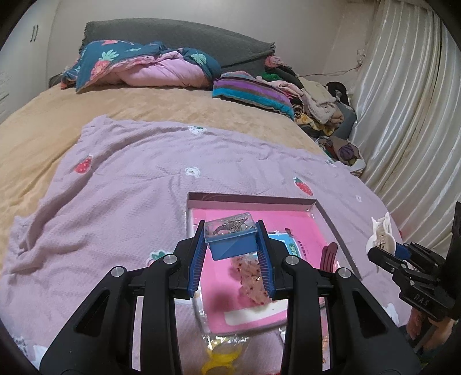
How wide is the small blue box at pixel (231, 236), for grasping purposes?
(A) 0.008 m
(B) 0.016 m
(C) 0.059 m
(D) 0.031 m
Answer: D
